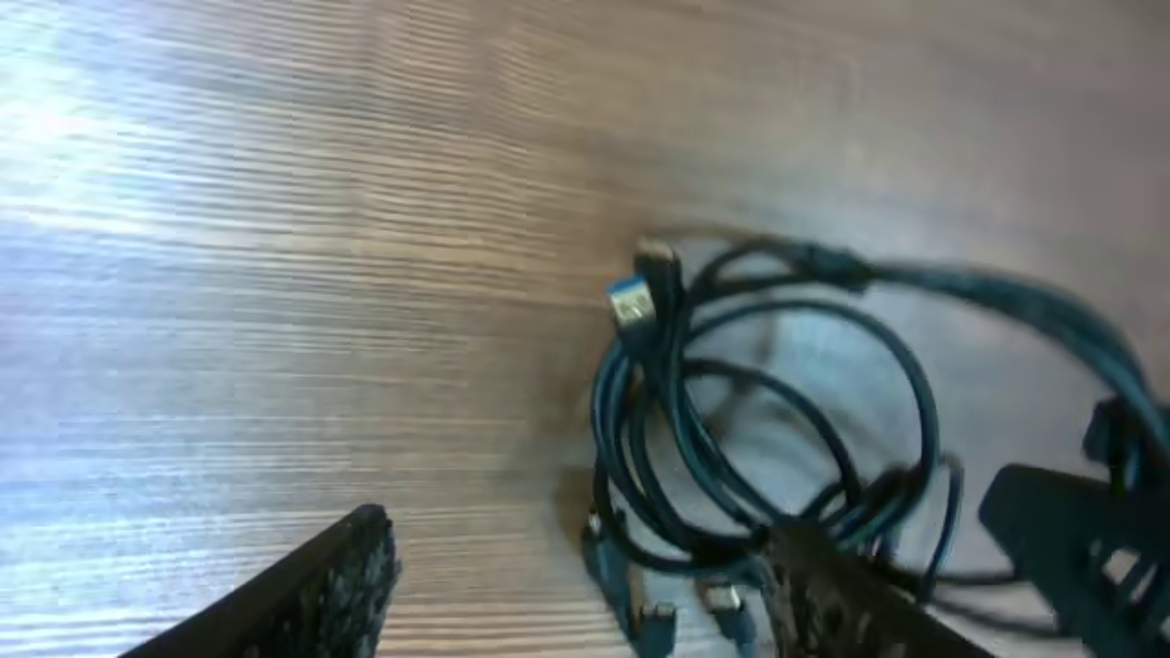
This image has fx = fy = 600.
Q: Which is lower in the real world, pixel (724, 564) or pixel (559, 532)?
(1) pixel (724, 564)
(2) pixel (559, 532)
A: 2
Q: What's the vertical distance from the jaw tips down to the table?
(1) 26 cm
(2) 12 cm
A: 2
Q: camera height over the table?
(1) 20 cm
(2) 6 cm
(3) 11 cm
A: 1
